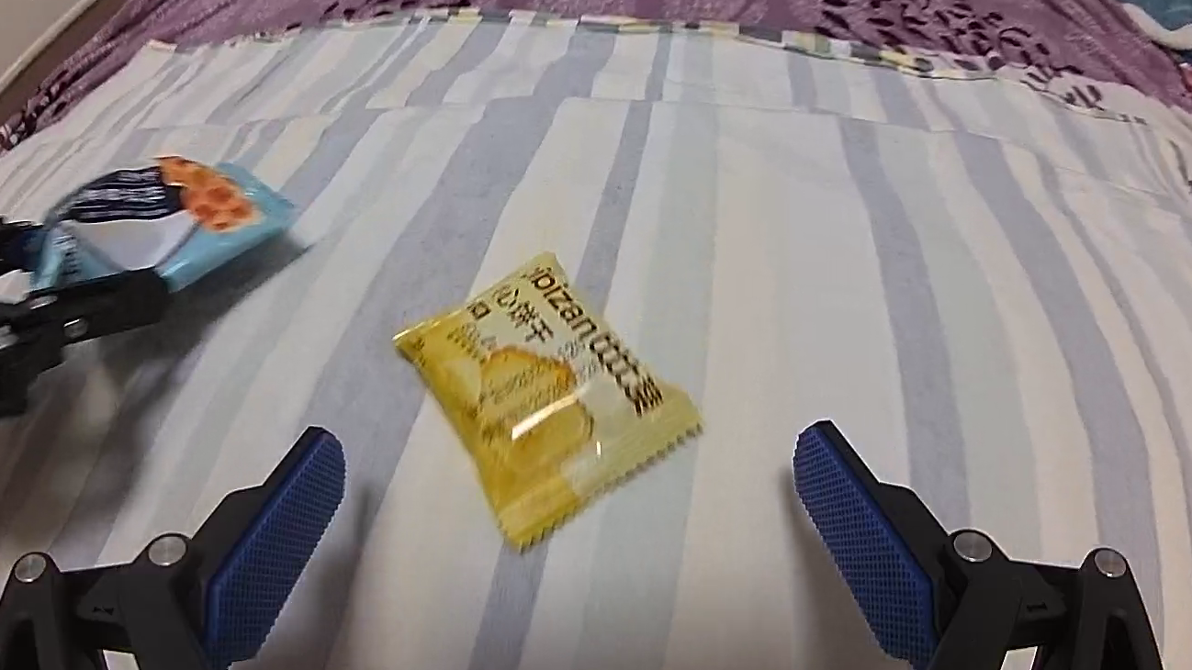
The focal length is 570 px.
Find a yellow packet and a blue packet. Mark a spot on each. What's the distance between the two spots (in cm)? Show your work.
Yellow packet: pixel (553, 407), depth: about 13.1 cm
Blue packet: pixel (175, 216), depth: about 17.0 cm
Difference across the image: about 14.9 cm
Depth difference = 17.0 - 13.1 = 3.9 cm
Straight-line distance = sqrt(difference across the image^2 + depth difference^2) = sqrt(14.9^2 + 3.9^2) = 15.4 cm
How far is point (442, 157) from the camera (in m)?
0.230
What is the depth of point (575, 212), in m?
0.196
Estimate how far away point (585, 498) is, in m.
0.123
